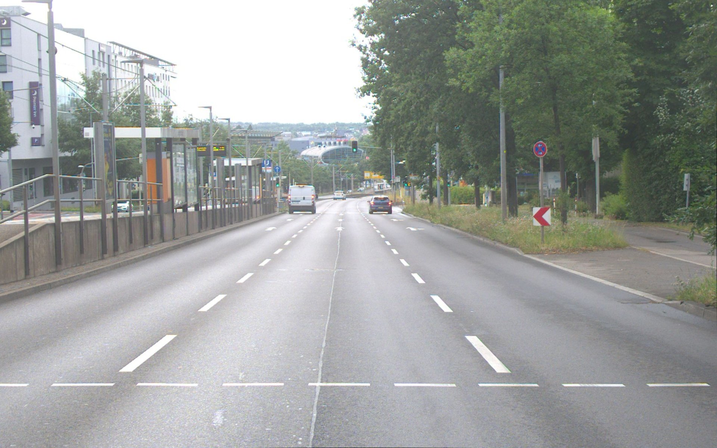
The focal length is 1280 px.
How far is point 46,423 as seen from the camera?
8802mm

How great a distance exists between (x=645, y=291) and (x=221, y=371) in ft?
36.2

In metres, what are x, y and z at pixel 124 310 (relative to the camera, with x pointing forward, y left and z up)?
(17.26, 3.12, -1.22)

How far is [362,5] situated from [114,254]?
20.3 metres

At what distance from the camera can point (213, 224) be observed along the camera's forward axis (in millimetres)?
49020

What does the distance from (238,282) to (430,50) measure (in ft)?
82.4

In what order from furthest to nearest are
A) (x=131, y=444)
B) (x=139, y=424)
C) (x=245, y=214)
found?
(x=245, y=214), (x=139, y=424), (x=131, y=444)

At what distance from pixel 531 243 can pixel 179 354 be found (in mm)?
23939

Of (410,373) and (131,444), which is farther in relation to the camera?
(410,373)

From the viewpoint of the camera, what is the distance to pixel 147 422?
29.1 feet

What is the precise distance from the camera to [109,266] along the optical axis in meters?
26.4

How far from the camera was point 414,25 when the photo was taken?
44046 mm

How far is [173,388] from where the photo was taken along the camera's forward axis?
10.4m

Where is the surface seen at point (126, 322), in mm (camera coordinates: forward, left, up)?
(15635, 2808, -1254)

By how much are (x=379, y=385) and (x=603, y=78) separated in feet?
85.9

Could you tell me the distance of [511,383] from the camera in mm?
10895

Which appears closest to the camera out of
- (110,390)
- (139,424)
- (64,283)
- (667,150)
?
(139,424)

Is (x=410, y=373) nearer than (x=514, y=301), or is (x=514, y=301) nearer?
(x=410, y=373)

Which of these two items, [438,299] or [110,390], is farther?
[438,299]

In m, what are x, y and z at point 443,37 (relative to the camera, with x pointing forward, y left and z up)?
(46.88, -3.19, 6.61)

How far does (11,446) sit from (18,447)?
0.18 feet

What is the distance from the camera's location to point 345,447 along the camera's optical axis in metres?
8.04

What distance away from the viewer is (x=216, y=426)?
8545mm
